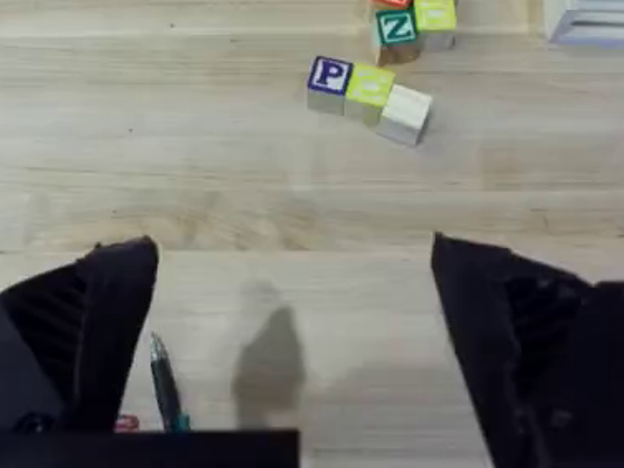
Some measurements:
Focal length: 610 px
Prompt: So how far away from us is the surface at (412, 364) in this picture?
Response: about 16.2in

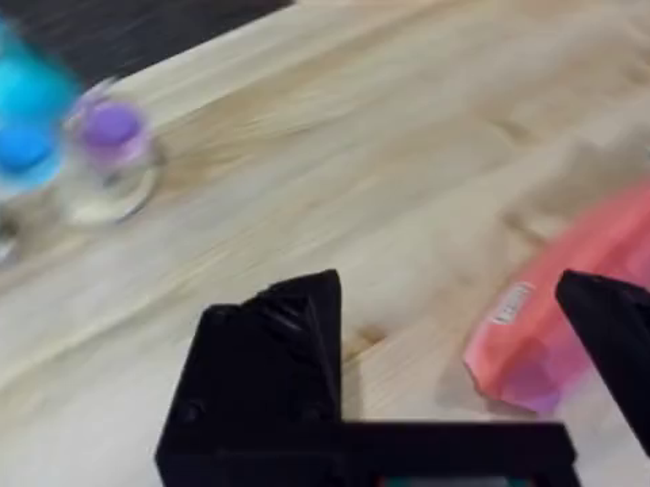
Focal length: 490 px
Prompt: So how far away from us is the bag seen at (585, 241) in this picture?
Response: about 14.0in

